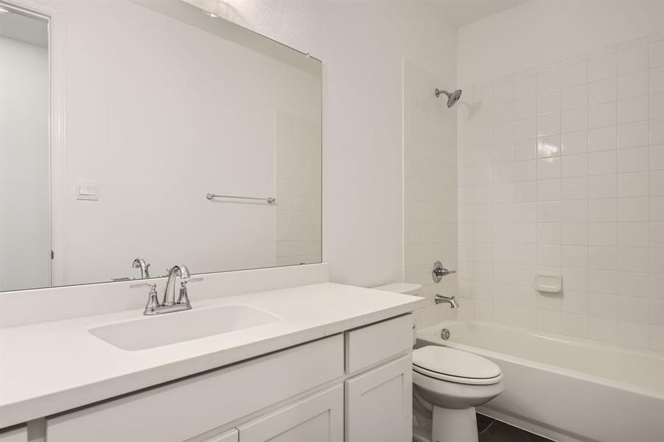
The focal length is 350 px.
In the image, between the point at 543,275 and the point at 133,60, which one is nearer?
the point at 133,60

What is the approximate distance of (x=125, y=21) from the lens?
1127 mm

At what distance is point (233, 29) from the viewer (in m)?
1.39

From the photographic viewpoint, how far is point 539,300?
229cm

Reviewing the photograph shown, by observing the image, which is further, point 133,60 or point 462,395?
point 462,395

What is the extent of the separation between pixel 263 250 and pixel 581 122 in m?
2.05

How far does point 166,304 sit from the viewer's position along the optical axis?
3.57 ft

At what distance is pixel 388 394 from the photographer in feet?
3.84

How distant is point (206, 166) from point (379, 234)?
41.7 inches

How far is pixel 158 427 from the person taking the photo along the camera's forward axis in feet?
2.18

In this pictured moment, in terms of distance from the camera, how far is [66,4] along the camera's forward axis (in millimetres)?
1022

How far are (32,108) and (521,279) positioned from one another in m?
2.60

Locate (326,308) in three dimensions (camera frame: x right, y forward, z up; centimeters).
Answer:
(-2, 113, -28)

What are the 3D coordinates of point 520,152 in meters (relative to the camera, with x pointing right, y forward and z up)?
(1.27, 2.39, 0.46)

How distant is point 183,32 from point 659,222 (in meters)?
2.46

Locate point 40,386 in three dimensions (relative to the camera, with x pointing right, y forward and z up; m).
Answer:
(-0.46, 0.56, -0.26)

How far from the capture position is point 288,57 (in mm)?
1588

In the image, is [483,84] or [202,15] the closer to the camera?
[202,15]

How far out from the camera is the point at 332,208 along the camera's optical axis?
5.76 ft

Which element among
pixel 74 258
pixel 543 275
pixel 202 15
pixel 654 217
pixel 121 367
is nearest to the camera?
pixel 121 367

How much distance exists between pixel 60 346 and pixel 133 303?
1.12 feet

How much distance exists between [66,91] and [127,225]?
1.35ft

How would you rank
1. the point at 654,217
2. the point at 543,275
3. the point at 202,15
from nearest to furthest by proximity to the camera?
the point at 202,15
the point at 654,217
the point at 543,275
